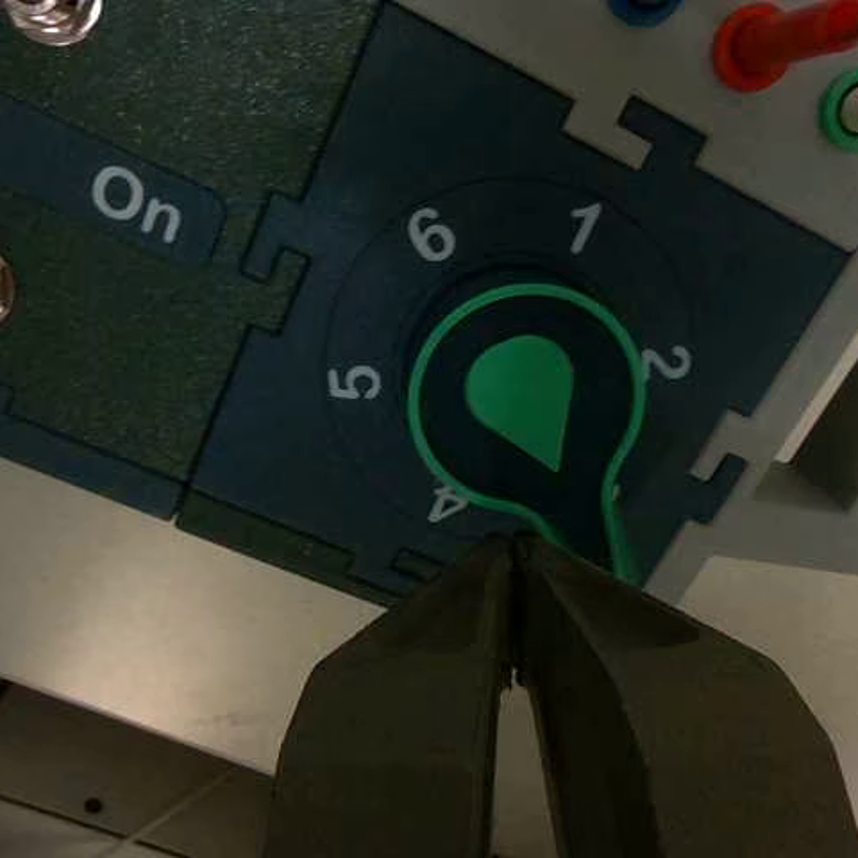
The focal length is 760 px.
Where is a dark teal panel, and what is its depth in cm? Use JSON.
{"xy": [302, 376], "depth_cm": 15.1}
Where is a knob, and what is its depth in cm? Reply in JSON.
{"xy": [526, 403], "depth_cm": 13.3}
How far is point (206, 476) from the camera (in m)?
0.16
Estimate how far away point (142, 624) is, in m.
0.27
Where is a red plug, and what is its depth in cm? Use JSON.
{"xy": [767, 42], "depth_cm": 12.2}
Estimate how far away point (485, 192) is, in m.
0.14
